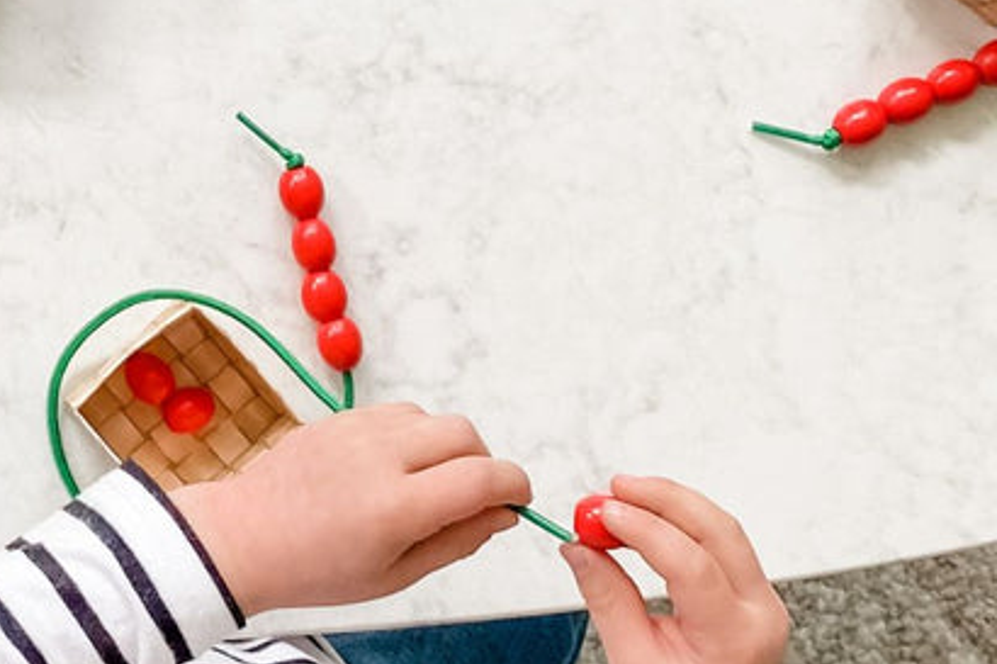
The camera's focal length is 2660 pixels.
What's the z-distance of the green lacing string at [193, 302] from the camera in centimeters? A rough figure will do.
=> That's 83 cm.
